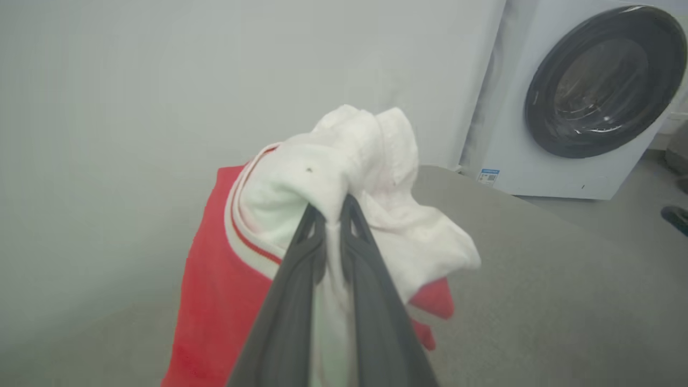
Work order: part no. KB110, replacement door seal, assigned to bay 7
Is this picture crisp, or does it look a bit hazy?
A bit hazy and soft
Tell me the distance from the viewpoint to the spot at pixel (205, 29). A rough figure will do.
36 cm
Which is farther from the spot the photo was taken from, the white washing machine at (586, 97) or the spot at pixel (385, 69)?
the white washing machine at (586, 97)
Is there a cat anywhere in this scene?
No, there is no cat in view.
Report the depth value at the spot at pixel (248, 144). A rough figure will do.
49 cm
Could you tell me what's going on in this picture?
A gripper is holding up a piece of red and white fabric, with a front-loading appliance standing in the background.
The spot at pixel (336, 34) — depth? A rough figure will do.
50 cm
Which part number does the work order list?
KB110
